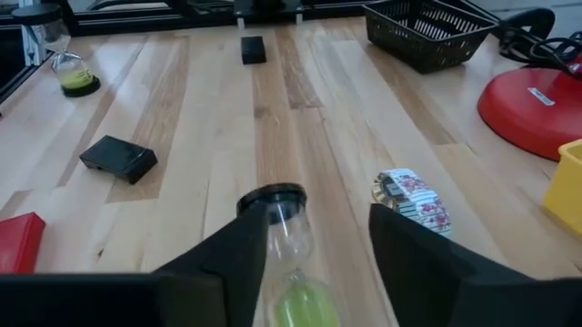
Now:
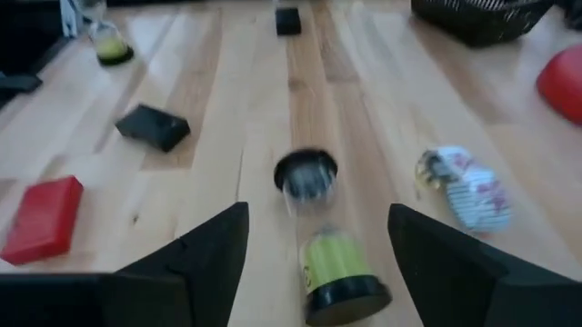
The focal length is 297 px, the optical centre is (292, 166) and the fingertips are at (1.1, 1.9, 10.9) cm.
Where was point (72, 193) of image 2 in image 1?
[33, 229]
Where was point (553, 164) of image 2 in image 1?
[491, 180]
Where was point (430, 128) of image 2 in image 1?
[386, 150]
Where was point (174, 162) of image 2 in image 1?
[140, 193]
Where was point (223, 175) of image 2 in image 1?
[189, 206]
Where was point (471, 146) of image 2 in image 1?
[420, 167]
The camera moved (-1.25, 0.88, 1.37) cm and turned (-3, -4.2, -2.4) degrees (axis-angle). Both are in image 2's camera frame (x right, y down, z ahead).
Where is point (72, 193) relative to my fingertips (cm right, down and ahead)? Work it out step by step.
Same point in image 1: (33, 229)
Lens distortion: small
Corrected for the turn = (33, 229) rotated by (3, 4.2, 2.4) degrees = (69, 200)
Shift in y = 200 - 193 = 7 px, too small to triangulate
Estimated depth ≈ 22.7 cm
Right of the camera ≈ -17.1 cm
Down from the camera ≈ 2.0 cm
From the fingertips = (right, down, depth) - fingertips = (-17.1, 2.0, 22.7) - (1.1, 1.9, 10.9) = (-18.2, 0.1, 11.8) cm
Between the fingers? no
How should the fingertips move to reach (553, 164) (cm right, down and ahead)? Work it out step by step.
Same point in image 1: (491, 180)
Lens distortion: small
Corrected for the turn = (491, 180) rotated by (3, 4.2, 2.4) degrees = (523, 174)
Shift in x = 523 - 553 = -30 px
Pixels from centre = 523 - 292 = 231 px
Depth = (focal length · move right - pixels from centre · move ahead) / shift = (297 · (-1.25) - 231 · 1.37) / (-30) = (-371.25 - 316.47) / (-30) = -687.72 / (-30) = 22.9 cm
Right of the camera ≈ 20.4 cm
Down from the camera ≈ -0.2 cm
From the fingertips = (right, down, depth) - fingertips = (20.4, -0.2, 22.9) - (1.1, 1.9, 10.9) = (19.3, -2.1, 12.0) cm
Between the fingers? no
